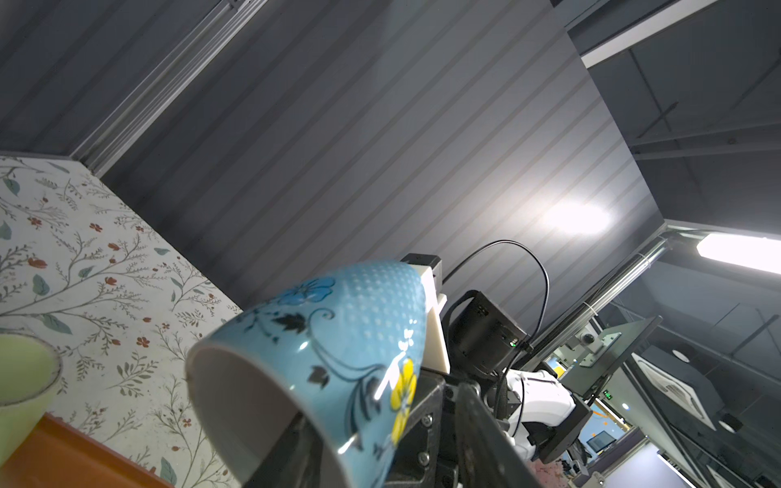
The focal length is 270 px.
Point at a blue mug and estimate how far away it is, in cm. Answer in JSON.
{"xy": [321, 354], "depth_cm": 8.3}
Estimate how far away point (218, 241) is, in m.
0.610
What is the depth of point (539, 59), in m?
0.609
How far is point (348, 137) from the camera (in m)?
0.598
